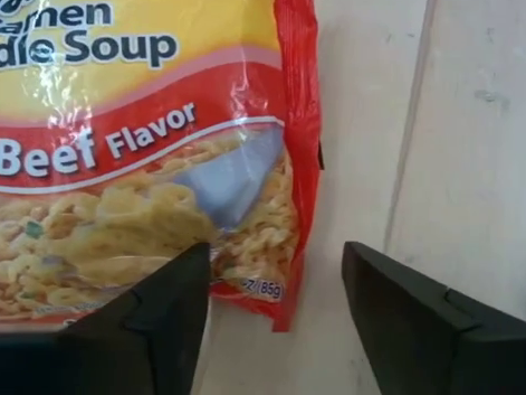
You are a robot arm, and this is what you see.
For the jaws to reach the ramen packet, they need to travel 4.6 cm to the left, 4.2 cm up and 0.5 cm back.
